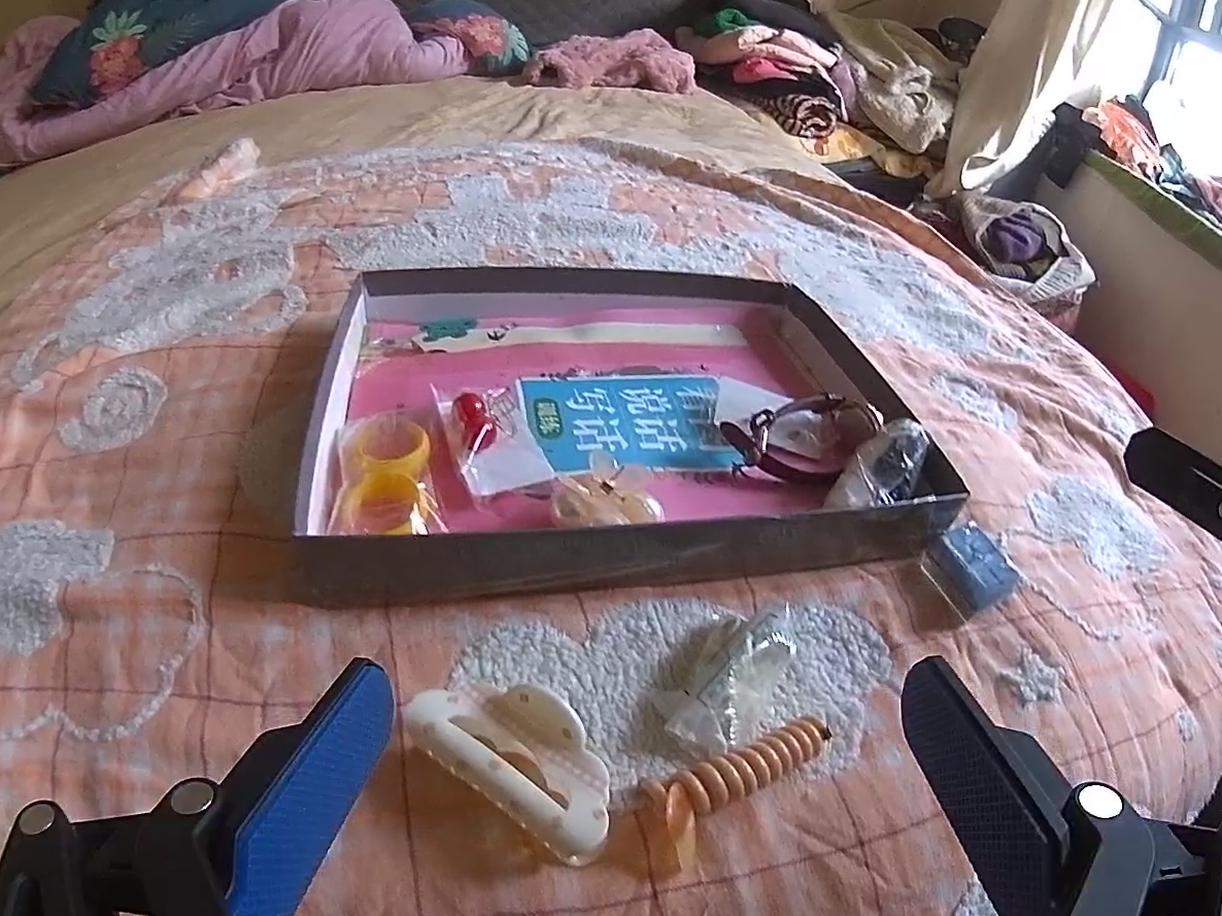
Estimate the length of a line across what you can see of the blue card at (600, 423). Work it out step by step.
True span: about 10.1 cm
Edge pixels: (528, 425), (714, 422)
Span in the image = sqrt((714 - 528)^2 + (425 - 422)^2) = 186 px
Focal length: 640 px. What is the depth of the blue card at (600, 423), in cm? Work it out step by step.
Depth = focal length * true span / span in the image = 640 * 10.1 / 186 = 34.8 cm
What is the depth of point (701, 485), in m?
0.31
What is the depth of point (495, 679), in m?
0.22
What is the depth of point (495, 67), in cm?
125.5
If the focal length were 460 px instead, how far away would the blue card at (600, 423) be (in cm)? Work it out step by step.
Depth = focal length * true span / span in the image = 460 * 10.1 / 186 = 25.0 cm
